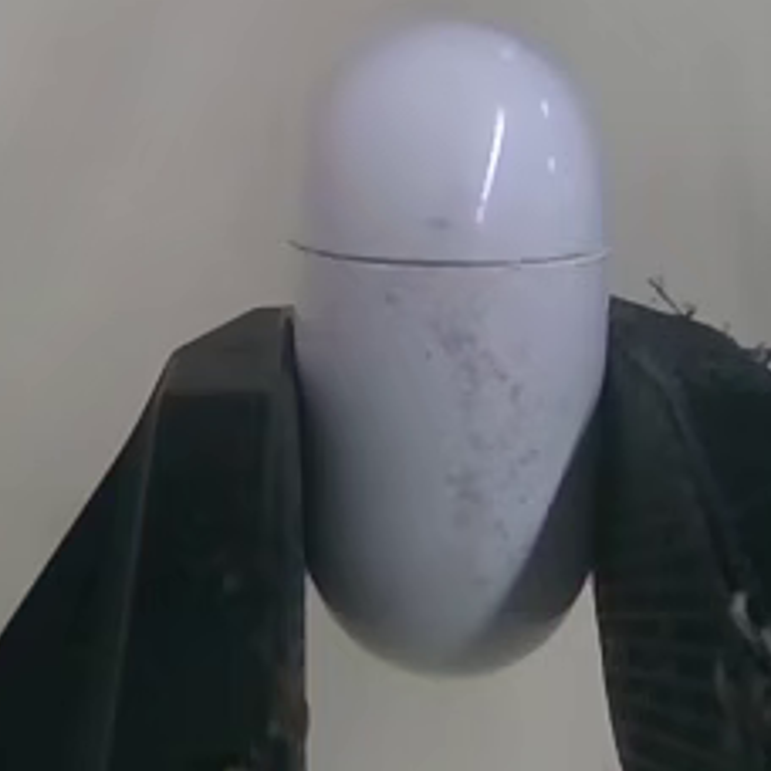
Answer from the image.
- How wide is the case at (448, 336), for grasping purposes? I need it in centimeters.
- about 1.9 centimeters
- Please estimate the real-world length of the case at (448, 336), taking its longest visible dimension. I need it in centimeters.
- about 4.0 centimeters
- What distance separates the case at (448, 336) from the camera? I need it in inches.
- about 3.1 inches
